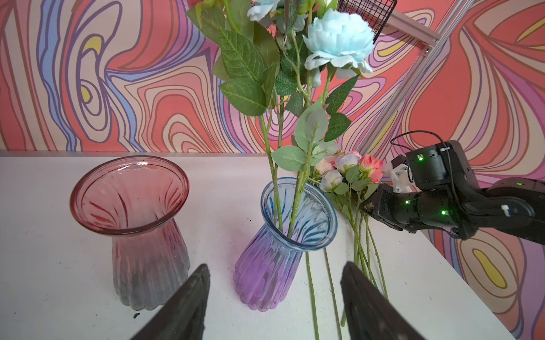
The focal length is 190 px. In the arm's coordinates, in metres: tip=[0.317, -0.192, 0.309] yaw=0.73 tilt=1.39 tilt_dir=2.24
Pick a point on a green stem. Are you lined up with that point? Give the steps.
Green stem: at (313, 299)
Where the gripper would land, going straight down: below the image
Offset right in the image: about 0.176 m
Offset up in the image: about 0.103 m
Image right, in the arm's axes = (cos(yaw), sin(yaw)) = (cos(0.73), sin(0.73)) = (0.745, 0.667)
Image up, in the arm's axes = (-sin(yaw), cos(yaw)) = (-0.667, 0.745)
Move = offset right * image right + offset up * image up = 0.176 * (0.745, 0.667) + 0.103 * (-0.667, 0.745) = (0.062, 0.194) m
Target = tip + move = (0.317, -0.192) + (0.062, 0.194) = (0.379, 0.002) m
Length of the move = sqrt(0.062^2 + 0.194^2) = 0.204 m
Lined up (within 0.02 m)? 0.204 >= 0.02, so no
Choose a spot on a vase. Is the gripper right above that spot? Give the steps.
Vase: at (267, 263)
Where the gripper would land, going straight down: below the image
Offset right in the image: about 0.045 m
Offset up in the image: about 0.091 m
Image right, in the arm's axes = (cos(yaw), sin(yaw)) = (cos(0.73), sin(0.73)) = (0.745, 0.667)
Image up, in the arm's axes = (-sin(yaw), cos(yaw)) = (-0.667, 0.745)
Move = offset right * image right + offset up * image up = 0.045 * (0.745, 0.667) + 0.091 * (-0.667, 0.745) = (-0.027, 0.098) m
Target = tip + move = (0.317, -0.192) + (-0.027, 0.098) = (0.290, -0.094) m
Length of the move = sqrt((-0.027)^2 + 0.098^2) = 0.102 m
Lined up (within 0.02 m)? 0.102 >= 0.02, so no
